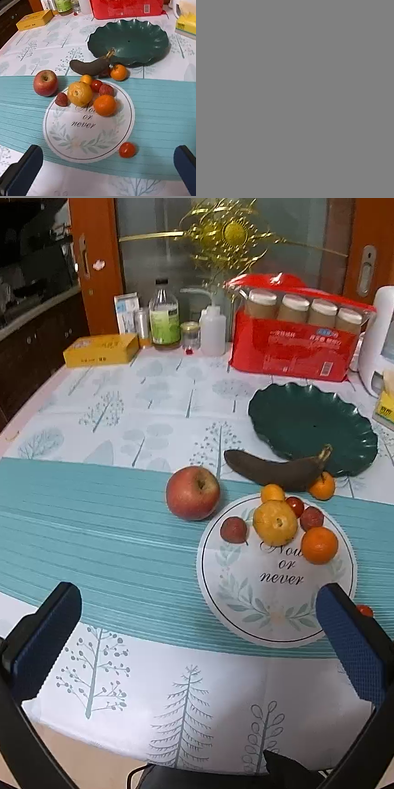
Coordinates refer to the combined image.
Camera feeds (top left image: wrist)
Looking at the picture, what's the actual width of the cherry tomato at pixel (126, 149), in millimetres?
About 33 millimetres.
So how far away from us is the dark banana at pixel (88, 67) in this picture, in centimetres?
Estimated at 37.3 centimetres.
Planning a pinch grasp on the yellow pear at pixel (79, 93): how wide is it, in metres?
The yellow pear at pixel (79, 93): about 0.056 metres.
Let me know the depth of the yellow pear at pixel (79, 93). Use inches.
It's about 12.9 inches away.
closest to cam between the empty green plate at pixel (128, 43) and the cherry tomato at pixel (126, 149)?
Closer: the cherry tomato
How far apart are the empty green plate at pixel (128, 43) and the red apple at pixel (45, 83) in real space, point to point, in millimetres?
Just about 274 millimetres.
